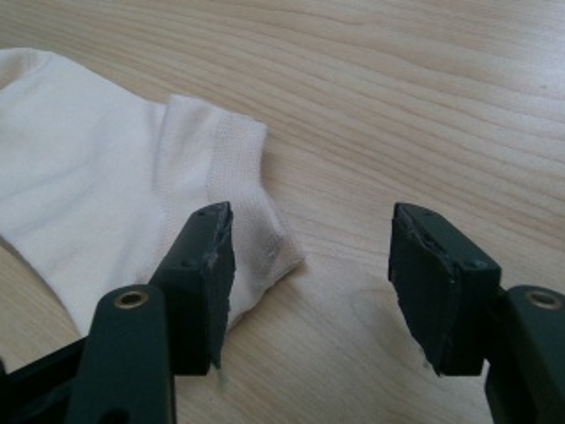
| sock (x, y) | <85, 186> |
